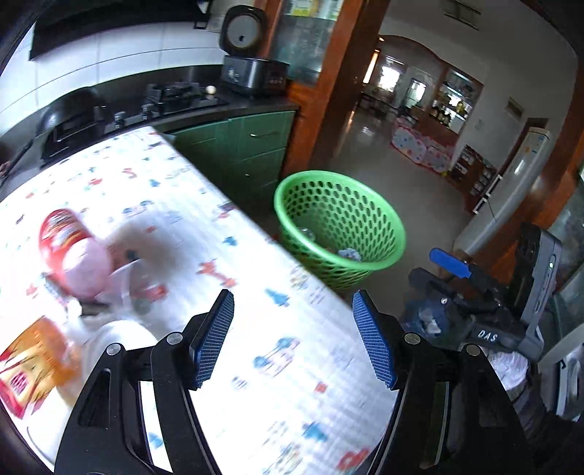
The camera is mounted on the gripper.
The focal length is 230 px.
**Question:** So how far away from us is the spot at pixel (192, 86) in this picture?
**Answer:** approximately 72.6 cm

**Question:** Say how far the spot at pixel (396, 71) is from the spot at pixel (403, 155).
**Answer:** approximately 251.8 cm

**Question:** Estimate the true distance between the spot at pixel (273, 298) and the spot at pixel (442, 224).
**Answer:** approximately 250.9 cm

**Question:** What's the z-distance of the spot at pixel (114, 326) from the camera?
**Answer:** approximately 17.0 cm

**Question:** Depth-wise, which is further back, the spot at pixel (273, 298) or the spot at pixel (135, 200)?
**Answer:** the spot at pixel (135, 200)

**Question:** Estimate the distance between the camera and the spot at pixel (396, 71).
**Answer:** approximately 374.2 cm

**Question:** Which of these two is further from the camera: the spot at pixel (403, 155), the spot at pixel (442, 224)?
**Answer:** the spot at pixel (403, 155)

